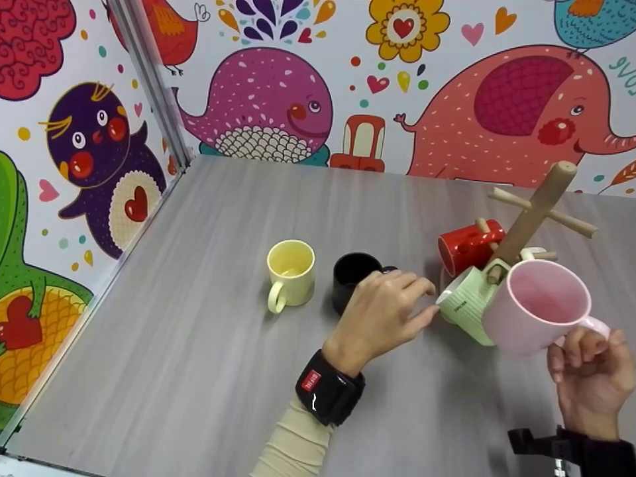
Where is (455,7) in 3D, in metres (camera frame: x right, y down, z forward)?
(0.235, -0.394, 0.588)

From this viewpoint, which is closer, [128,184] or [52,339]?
[52,339]

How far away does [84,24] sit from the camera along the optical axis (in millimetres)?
590

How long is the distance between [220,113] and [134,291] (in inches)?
17.66

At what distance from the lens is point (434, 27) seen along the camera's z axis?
2.006 feet

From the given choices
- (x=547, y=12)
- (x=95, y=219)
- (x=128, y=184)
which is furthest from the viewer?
(x=128, y=184)

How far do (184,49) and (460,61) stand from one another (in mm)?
557

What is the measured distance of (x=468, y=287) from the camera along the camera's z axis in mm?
519

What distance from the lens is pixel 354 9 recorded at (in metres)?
0.614

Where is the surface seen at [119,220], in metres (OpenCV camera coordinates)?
(-0.435, -0.040, 0.747)

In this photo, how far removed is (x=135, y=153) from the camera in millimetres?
773

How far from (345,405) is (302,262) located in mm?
267

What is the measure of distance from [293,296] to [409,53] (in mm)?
503

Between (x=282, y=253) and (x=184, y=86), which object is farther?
(x=184, y=86)

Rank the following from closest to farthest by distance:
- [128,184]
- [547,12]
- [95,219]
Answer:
[547,12] < [95,219] < [128,184]

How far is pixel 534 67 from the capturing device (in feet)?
2.074

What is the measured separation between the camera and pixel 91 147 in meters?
0.646

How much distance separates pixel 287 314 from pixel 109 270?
418 millimetres

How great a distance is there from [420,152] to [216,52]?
1.632 ft

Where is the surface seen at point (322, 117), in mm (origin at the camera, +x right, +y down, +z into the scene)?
(9, -276, 785)

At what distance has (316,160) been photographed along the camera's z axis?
876mm

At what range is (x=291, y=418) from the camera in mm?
376
